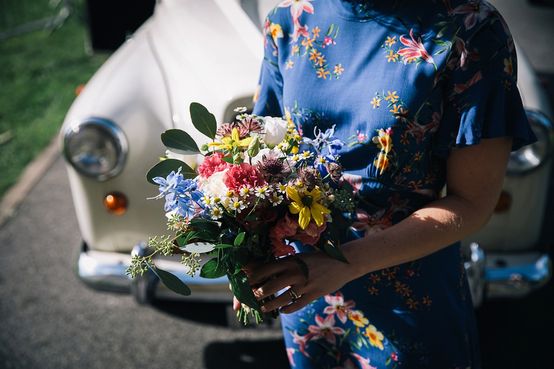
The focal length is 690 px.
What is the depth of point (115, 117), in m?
1.828
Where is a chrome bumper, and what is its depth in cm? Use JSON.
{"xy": [147, 283], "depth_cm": 183.1}
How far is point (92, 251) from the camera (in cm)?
196.5
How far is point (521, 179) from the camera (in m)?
1.772
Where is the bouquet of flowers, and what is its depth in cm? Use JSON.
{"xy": [246, 200], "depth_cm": 106.3}
